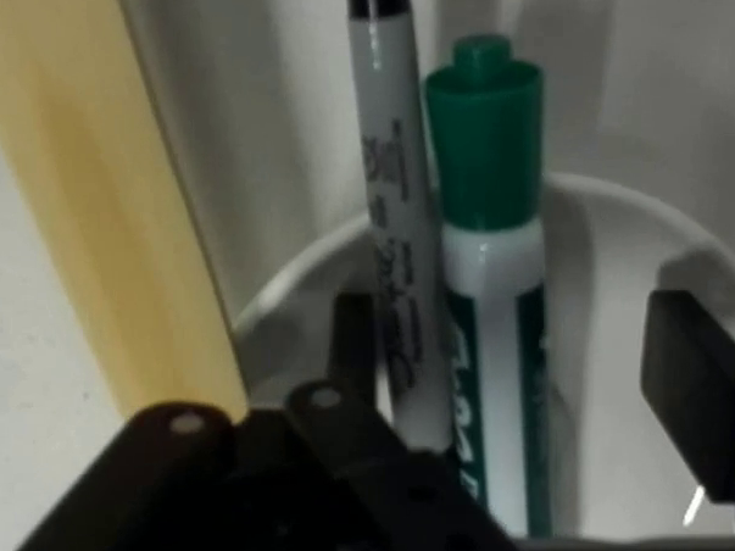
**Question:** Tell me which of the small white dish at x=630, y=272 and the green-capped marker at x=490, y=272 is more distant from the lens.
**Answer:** The small white dish.

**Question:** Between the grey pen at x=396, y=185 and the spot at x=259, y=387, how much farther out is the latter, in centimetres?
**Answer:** Approximately 2.9 centimeters.

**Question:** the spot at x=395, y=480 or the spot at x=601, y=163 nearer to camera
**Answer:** The spot at x=395, y=480.

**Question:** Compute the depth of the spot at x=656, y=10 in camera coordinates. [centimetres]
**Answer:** Approximately 16.8 centimeters.

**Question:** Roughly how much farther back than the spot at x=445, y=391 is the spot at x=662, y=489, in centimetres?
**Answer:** Approximately 2.7 centimeters.

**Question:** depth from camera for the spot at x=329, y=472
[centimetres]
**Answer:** Approximately 10.8 centimeters.

